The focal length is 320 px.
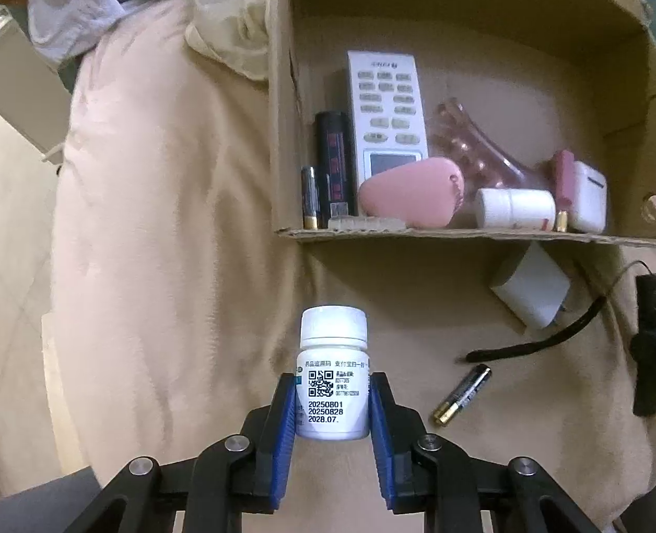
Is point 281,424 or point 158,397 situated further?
point 158,397

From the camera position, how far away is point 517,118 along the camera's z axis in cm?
19.5

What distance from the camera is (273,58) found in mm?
93

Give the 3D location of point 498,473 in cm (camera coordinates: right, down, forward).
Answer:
(4.6, 5.4, 6.4)

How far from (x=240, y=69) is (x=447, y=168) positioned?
17.9cm

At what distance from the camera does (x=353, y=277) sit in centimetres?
18.0

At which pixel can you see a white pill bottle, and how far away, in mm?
(332,375), 102 mm

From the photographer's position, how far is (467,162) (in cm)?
19.1

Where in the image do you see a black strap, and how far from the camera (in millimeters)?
[535, 344], 171 millimeters

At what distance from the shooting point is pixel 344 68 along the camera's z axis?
0.19 metres

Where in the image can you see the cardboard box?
(492,236)

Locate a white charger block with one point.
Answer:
(532, 286)

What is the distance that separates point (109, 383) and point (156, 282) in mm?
73

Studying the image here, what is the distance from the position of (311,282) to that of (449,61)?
0.630 ft

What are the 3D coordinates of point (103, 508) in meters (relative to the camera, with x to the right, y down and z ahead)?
(-0.054, 0.055, 0.045)

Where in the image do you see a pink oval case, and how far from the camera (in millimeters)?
(412, 192), 156 millimeters

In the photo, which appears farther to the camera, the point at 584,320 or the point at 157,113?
the point at 157,113

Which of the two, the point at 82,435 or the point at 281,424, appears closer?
the point at 281,424

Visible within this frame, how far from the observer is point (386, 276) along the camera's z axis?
18.1 centimetres

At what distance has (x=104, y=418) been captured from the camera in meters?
0.15

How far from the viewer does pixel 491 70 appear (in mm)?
194

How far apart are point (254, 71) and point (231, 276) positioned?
16.1cm

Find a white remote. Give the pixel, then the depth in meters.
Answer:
(385, 109), 0.174 meters
